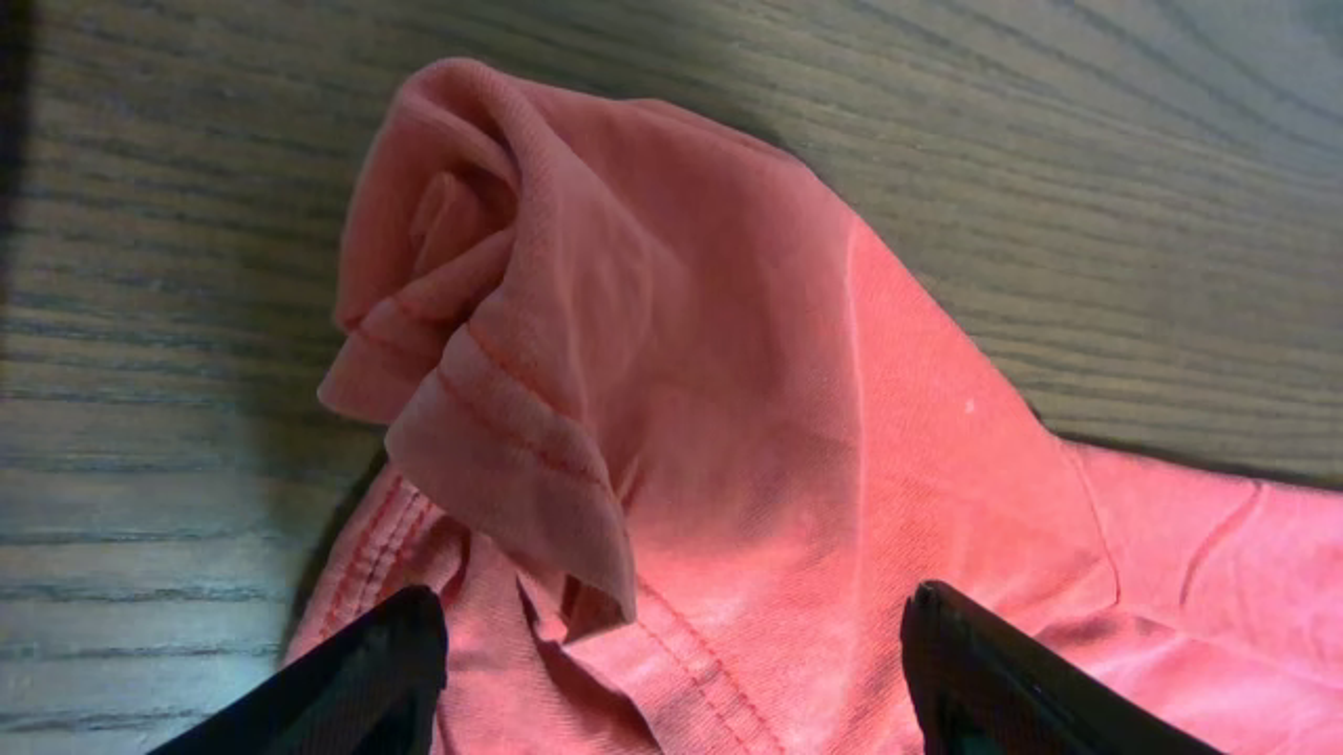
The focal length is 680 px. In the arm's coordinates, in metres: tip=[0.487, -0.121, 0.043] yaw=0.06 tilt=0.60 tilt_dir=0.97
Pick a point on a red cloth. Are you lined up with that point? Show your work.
Red cloth: at (716, 443)
Where the gripper would land, going straight down: (622, 580)
Error right in the picture: about 0.016 m
Error up in the picture: about 0.023 m
Picture right, in the arm's axes = (cos(yaw), sin(yaw)) = (cos(0.06), sin(0.06)) = (0.998, 0.060)
Picture up, in the arm's axes = (-sin(yaw), cos(yaw)) = (-0.060, 0.998)
Move = error right * picture right + error up * picture up = 0.016 * (0.998, 0.060) + 0.023 * (-0.060, 0.998) = (0.015, 0.024) m
Target = tip + move = (0.487, -0.121) + (0.015, 0.024) = (0.502, -0.097) m
Length of the move = sqrt(0.015^2 + 0.024^2) = 0.028 m
Lined up (within 0.02 m)? 0.028 >= 0.02, so no
